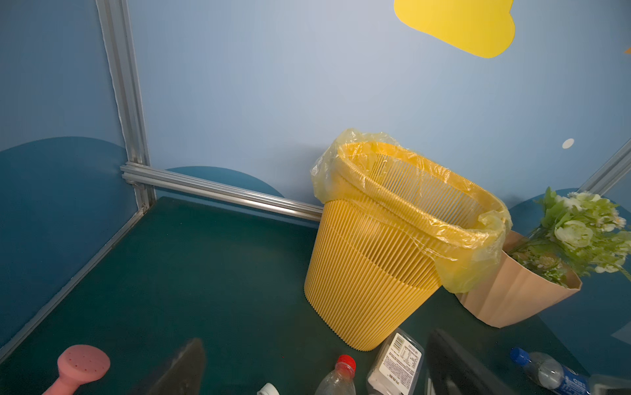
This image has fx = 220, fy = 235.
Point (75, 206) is 72 mm above the table.
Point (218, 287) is 0 mm above the table.
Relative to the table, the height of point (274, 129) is 231 mm.
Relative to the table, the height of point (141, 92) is 230 mm.
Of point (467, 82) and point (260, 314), point (467, 82) is higher.
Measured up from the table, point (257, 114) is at 251 mm.
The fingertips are 306 mm off the table.
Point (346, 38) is 424 mm above the table.
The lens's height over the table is 399 mm.
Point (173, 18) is 364 mm above the table.
